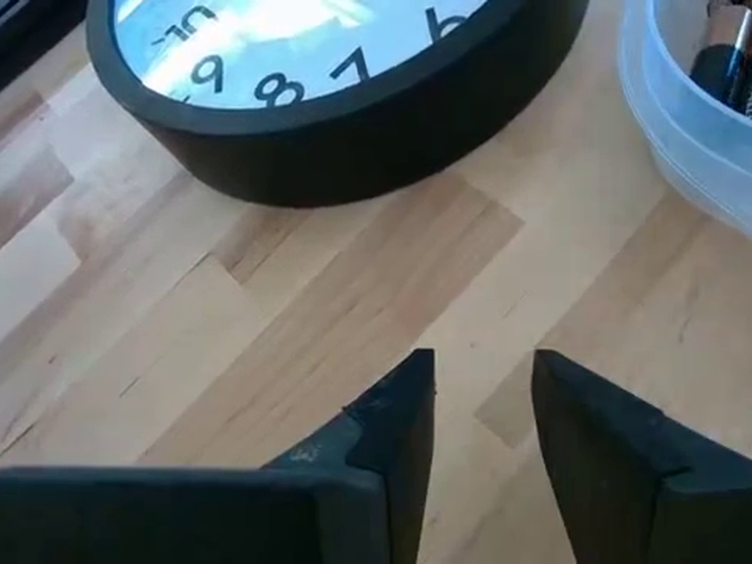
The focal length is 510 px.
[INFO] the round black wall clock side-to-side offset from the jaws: 0.043 meters to the left.
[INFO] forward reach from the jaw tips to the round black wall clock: 0.063 meters.
